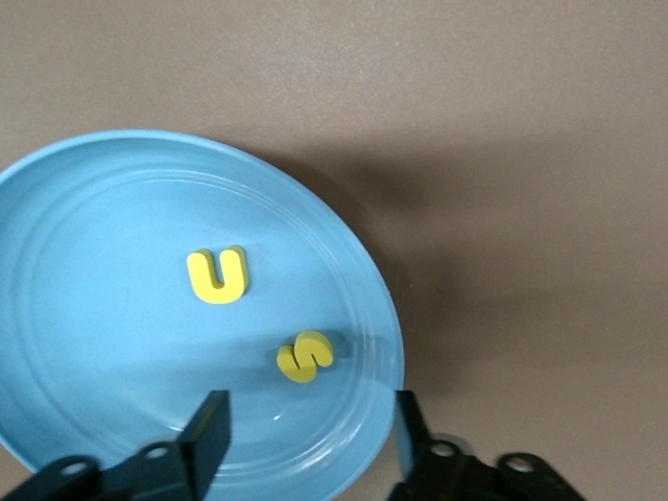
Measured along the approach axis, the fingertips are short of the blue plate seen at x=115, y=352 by 0.030 m.
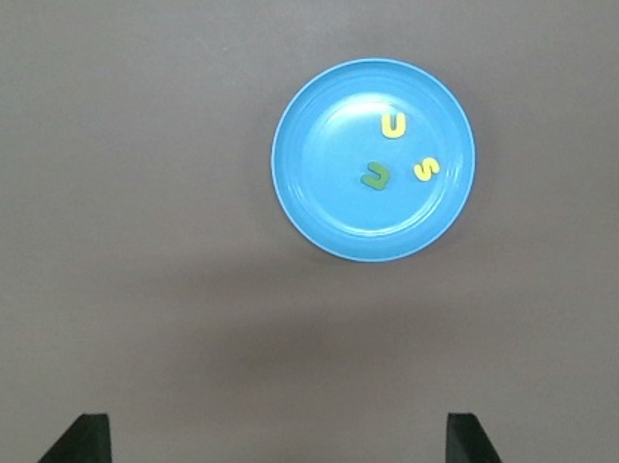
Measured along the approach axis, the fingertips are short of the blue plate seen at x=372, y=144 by 0.413 m.
